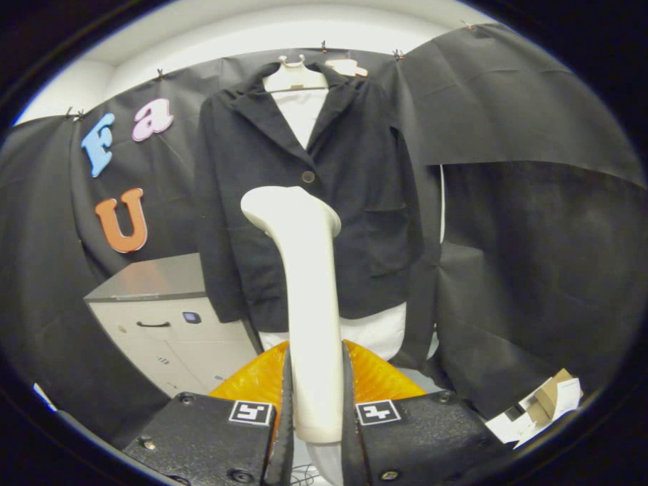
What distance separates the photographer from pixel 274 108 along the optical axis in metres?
0.361

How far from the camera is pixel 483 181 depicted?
2.242 ft

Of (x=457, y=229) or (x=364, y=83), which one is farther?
(x=457, y=229)

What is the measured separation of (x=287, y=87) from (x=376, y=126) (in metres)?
0.213

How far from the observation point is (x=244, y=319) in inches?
18.15

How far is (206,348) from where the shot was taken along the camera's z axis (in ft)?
1.567

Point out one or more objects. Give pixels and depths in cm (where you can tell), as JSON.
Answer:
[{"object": "dark jacket", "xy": [356, 177], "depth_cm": 42.1}, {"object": "grey cabinet", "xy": [165, 320], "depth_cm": 43.2}, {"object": "hanger", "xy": [295, 73]}, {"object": "garment steamer", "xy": [303, 290], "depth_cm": 12.8}, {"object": "white shirt", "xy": [303, 114], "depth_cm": 38.2}]

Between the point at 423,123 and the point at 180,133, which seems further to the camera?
the point at 423,123

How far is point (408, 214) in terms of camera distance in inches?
18.27

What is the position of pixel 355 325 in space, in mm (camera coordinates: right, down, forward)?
(70, 205, 467)

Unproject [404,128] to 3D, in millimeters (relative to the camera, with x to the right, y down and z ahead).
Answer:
(396, -649, 937)

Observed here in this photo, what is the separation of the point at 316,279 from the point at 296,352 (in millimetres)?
50

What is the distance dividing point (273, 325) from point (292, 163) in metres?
0.353

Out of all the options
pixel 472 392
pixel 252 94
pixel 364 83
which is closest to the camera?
pixel 252 94

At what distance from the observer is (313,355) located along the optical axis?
0.101 meters

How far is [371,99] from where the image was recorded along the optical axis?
399 mm

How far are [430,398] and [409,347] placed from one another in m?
1.270

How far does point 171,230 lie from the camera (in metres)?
0.805
